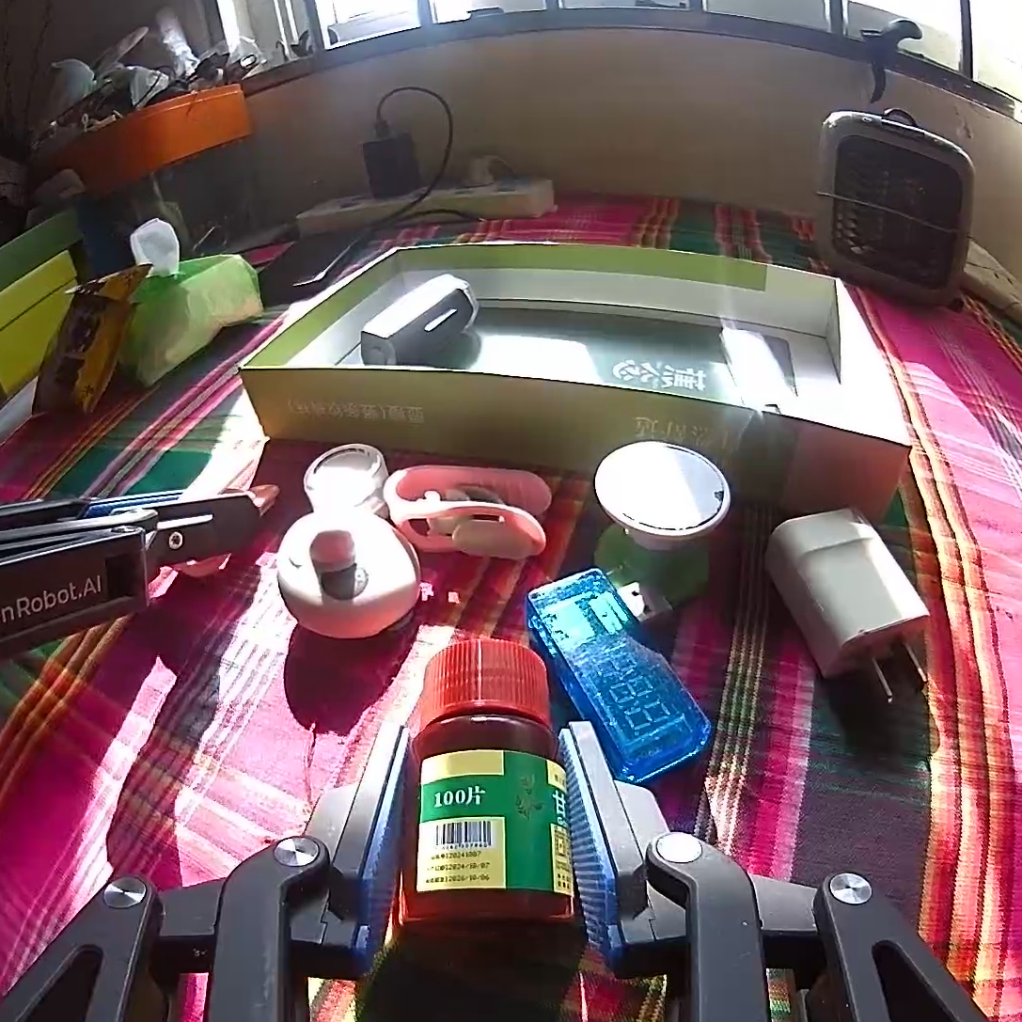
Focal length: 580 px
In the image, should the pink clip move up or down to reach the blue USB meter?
down
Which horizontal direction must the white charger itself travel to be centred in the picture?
left
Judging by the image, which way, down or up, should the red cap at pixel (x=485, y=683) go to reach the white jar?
up
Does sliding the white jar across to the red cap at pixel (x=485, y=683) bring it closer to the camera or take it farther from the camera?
closer
